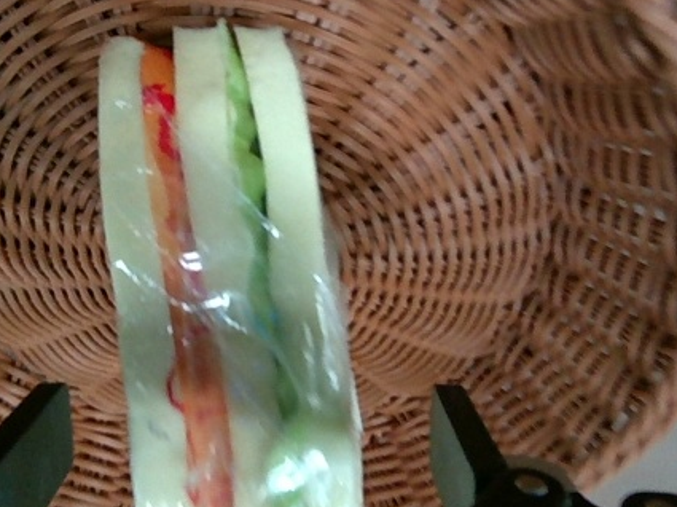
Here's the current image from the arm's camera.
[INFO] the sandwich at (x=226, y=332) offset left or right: 0.2 inches to the left.
